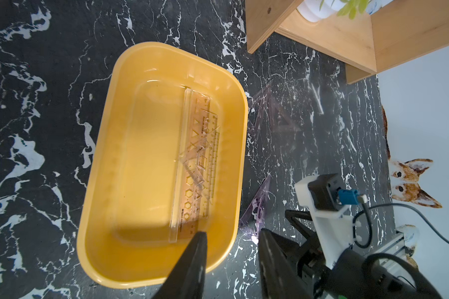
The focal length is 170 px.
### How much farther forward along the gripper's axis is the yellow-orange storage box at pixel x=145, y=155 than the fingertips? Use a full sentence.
Along where the gripper points, the separation between its tips and the yellow-orange storage box at pixel x=145, y=155 is 138 millimeters.

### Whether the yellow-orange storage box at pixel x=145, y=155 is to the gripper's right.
No

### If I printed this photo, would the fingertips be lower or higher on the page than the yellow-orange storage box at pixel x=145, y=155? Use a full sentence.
In the photo, the fingertips appear lower than the yellow-orange storage box at pixel x=145, y=155.

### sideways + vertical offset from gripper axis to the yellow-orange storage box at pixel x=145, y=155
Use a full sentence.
It's 122 millimeters left and 27 millimeters down in the gripper's frame.

